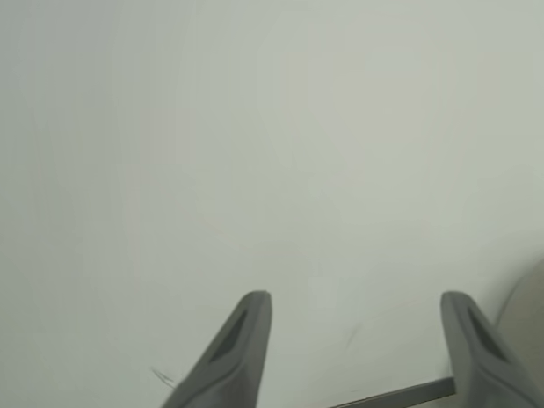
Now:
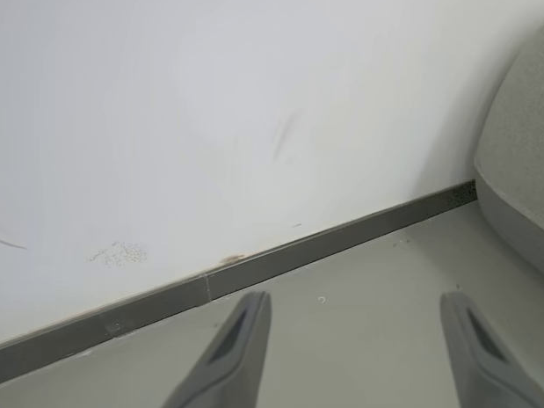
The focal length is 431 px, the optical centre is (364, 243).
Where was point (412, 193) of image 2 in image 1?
[444, 373]
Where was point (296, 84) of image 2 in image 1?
[361, 304]
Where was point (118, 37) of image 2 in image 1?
[267, 284]
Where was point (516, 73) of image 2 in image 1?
[515, 299]
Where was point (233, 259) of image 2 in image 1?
out of view
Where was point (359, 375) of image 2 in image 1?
out of view
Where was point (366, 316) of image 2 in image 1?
out of view
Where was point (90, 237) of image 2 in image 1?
hidden
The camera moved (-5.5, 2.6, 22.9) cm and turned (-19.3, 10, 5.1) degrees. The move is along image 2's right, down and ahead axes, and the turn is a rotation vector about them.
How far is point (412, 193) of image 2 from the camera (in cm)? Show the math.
Same point in image 1: (444, 373)
Lens distortion: small
Corrected for the turn = (444, 373) rotated by (19.3, -10, -5.1) degrees = (370, 219)
Shift in x = 370 − 412 = -42 px
Pixels from centre = 370 − 364 = 6 px
Depth = (focal length × move right − pixels from centre × move ahead) / shift = (431 × (-5.5) − 6 × 22.9) / (-42) = (-2370.5 − 137.4) / (-42) = -2507.9 / (-42) = 59.7 cm
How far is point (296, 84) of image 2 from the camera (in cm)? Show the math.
Same point in image 1: (361, 304)
Lens distortion: small
Corrected for the turn = (361, 304) rotated by (19.3, -10, -5.1) degrees = (283, 160)
Shift in y = 160 − 84 = 76 px
Pixels from centre = 160 − 243 = -83 px
Depth = (focal length × move down − pixels from centre × move ahead) / shift = (431 × 2.6 − (-83) × 22.9) / 76 = (1120.6 − (-1900.7)) / 76 = 3021.3 / 76 = 39.8 cm
